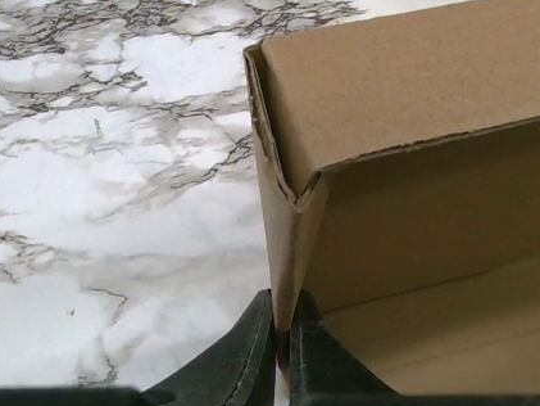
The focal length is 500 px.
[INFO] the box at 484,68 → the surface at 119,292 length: 0.151 metres
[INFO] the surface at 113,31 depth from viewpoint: 0.255 metres
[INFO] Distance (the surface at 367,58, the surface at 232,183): 0.125 metres
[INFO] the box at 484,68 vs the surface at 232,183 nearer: the box at 484,68
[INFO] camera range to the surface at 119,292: 0.195 metres
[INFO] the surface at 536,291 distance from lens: 0.201 metres
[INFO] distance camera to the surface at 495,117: 0.096 metres
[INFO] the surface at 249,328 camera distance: 0.110 metres
